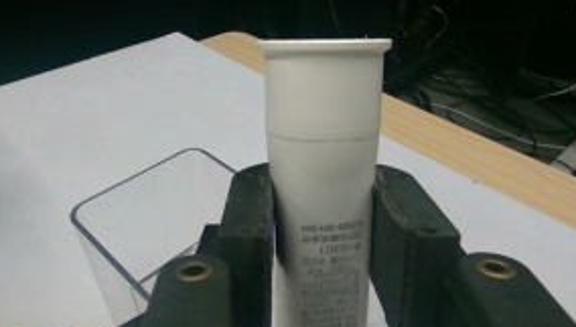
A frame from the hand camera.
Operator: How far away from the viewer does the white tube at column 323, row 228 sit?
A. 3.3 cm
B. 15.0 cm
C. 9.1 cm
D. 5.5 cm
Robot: C.
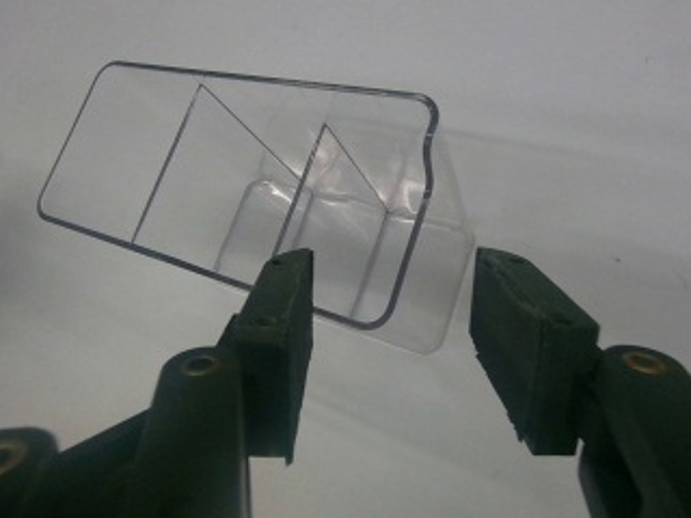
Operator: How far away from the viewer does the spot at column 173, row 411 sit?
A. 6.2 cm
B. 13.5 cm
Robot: A.
